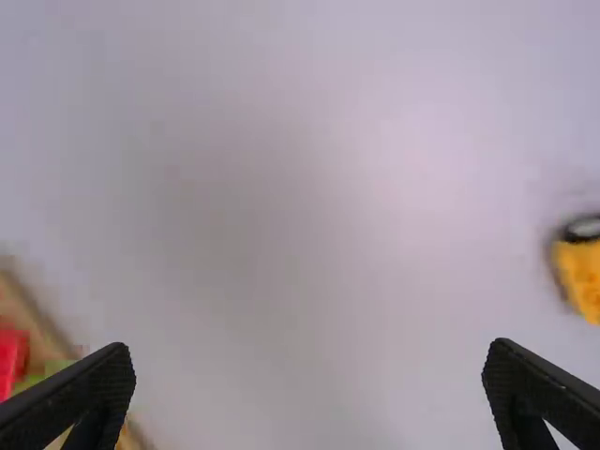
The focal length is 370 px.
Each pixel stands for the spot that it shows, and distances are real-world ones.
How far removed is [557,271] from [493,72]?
0.125 metres

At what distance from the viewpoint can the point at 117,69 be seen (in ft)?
0.653

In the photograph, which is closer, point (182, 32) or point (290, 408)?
point (182, 32)

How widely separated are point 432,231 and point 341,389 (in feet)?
0.390

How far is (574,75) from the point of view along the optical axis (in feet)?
0.651

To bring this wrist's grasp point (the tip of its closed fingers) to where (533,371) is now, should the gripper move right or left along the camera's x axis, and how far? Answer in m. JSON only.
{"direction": "right", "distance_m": 0.046}

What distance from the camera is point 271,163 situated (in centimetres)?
20.9

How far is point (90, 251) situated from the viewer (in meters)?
0.221

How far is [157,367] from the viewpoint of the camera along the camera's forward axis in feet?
0.778

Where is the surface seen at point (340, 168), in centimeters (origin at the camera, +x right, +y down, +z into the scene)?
(1.9, -3.4, 21.0)

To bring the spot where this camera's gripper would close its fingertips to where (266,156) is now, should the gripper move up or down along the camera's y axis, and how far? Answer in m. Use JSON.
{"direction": "up", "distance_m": 0.076}

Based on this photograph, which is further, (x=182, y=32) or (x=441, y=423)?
(x=441, y=423)

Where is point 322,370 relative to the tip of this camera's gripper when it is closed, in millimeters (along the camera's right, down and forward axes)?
(9, 58, 142)

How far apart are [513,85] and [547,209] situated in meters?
0.075

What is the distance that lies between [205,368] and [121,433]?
0.071 metres

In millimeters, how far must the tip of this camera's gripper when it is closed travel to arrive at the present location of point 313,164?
135

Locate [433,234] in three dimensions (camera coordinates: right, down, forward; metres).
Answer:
(0.075, 0.004, 0.218)

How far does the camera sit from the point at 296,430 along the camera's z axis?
24.7 centimetres

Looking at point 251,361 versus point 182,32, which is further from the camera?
point 251,361

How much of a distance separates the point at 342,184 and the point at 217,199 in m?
0.074

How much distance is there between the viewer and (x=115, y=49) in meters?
0.197

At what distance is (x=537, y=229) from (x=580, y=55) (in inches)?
3.80

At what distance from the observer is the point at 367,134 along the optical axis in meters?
0.205

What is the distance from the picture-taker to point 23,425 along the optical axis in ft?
0.197

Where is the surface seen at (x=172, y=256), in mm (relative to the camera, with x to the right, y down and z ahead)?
(-82, 17, 221)
